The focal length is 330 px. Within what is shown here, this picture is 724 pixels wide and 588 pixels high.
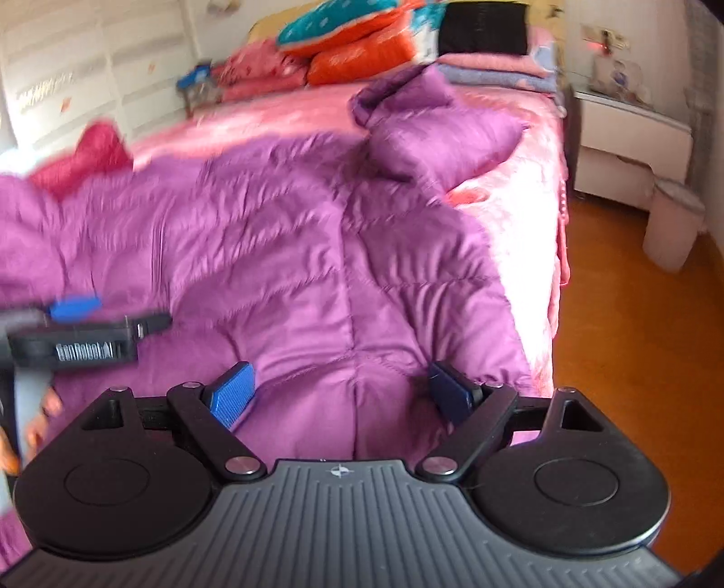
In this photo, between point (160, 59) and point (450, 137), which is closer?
point (450, 137)

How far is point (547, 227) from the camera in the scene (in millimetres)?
274

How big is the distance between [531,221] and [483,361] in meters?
0.175

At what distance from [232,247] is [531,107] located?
2.659 feet

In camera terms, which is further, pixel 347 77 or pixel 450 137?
pixel 347 77

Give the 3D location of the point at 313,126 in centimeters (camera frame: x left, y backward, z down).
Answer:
(6.0, -61.7, -31.1)

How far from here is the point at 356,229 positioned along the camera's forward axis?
22.2 cm

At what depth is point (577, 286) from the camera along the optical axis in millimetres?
762

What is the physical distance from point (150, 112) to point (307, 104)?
76.91 inches

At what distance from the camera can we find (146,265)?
24.0 cm

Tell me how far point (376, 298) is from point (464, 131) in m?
0.180

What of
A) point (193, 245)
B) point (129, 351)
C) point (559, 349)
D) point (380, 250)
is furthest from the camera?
point (559, 349)

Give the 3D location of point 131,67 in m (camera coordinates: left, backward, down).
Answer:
(1.565, -1.727, -1.594)

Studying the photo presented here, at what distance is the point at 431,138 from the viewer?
0.795 ft

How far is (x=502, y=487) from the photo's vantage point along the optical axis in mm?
47

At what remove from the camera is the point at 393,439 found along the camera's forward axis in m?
0.130

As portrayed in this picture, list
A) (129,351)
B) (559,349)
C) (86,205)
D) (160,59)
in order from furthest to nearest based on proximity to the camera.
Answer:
(160,59) → (559,349) → (86,205) → (129,351)

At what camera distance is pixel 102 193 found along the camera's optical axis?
307mm

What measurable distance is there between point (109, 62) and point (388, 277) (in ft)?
8.810

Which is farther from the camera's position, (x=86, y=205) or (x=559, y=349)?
(x=559, y=349)

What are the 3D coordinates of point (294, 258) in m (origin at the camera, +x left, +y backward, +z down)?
(0.029, -0.201, -0.015)

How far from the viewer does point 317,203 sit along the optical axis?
24.2 cm

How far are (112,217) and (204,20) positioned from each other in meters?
2.675
